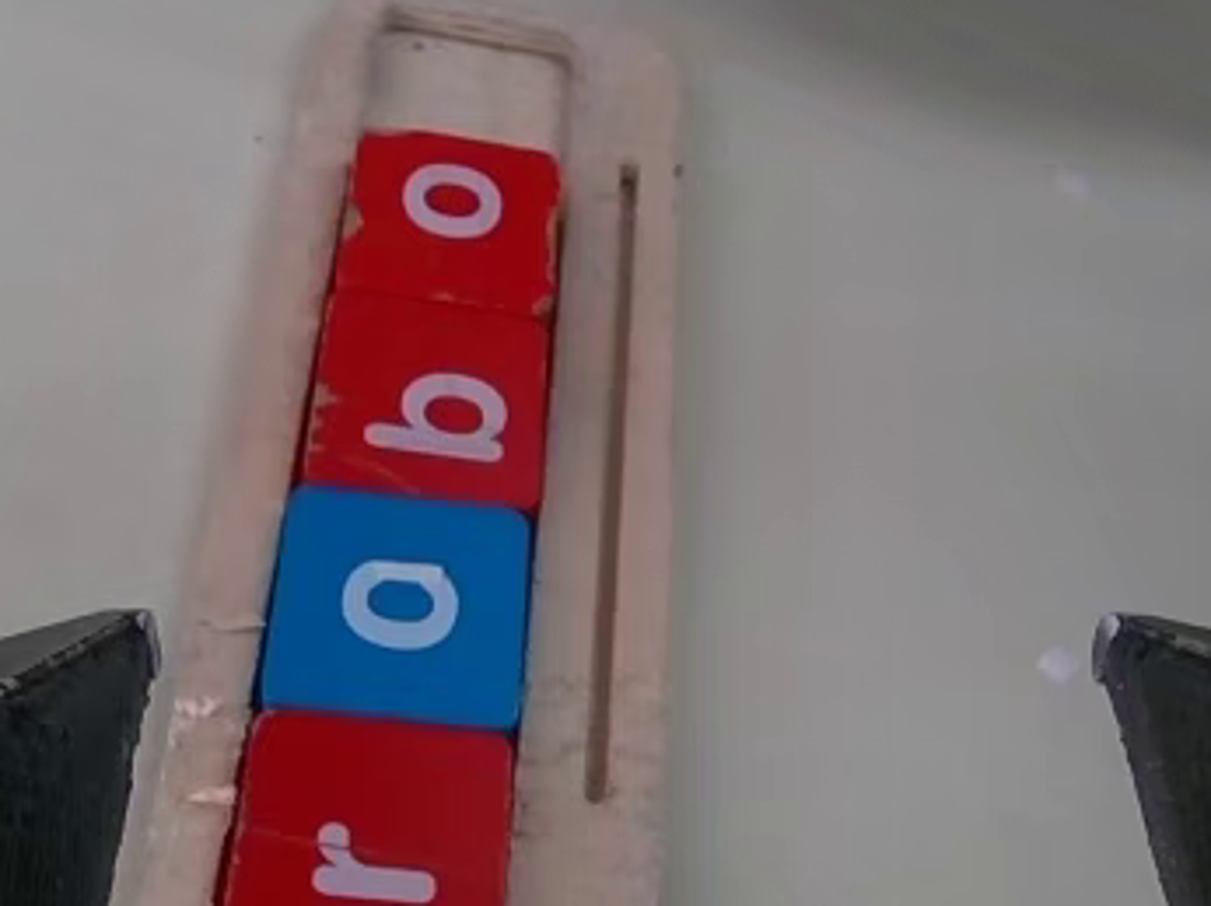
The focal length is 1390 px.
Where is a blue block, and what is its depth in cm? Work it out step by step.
Pixel: (400, 592)
Edge pixels: (273, 593), (523, 620)
Size in the image = √((523 - 273)² + (620 - 593)²) = 251 px
Actual size ≈ 3.0 cm
Depth = focal length · actual size / size in the image = 1390 · 3.0 / 251 = 16.6 cm
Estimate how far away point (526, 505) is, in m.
0.173
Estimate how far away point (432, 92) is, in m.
0.216
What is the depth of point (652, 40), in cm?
22.5
